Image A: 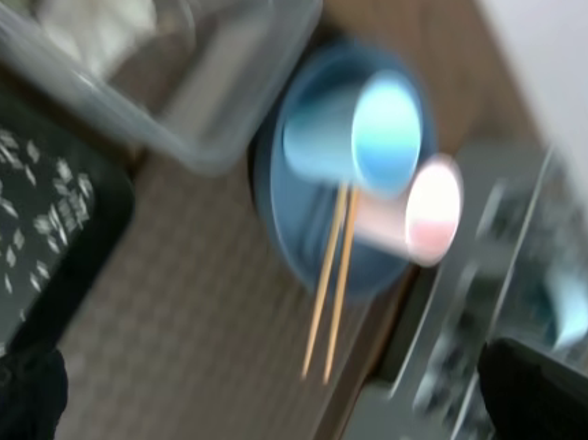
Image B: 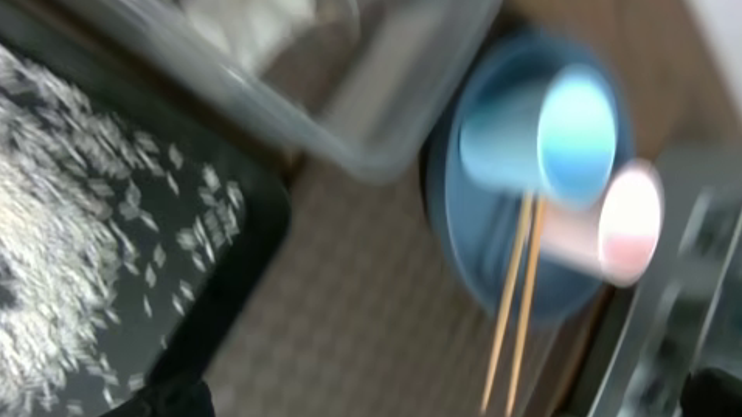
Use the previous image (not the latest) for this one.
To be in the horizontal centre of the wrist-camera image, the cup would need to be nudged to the left.
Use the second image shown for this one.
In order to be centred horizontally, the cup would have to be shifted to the left.
